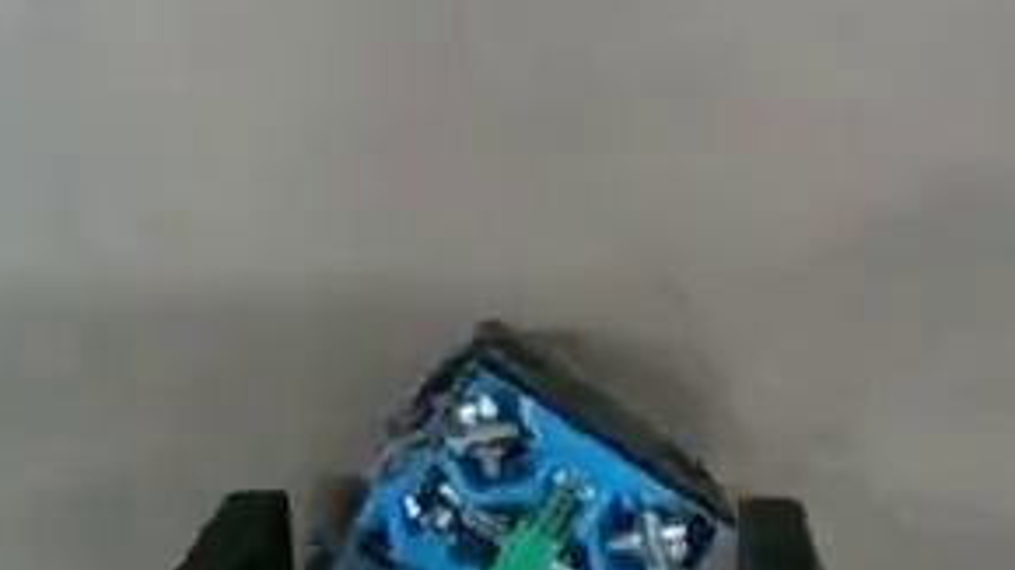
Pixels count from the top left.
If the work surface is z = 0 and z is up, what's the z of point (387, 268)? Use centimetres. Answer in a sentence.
Point (387, 268) is 0.0 cm above the work surface.

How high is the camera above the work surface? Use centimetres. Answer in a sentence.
The camera is 15.8 cm above the work surface.

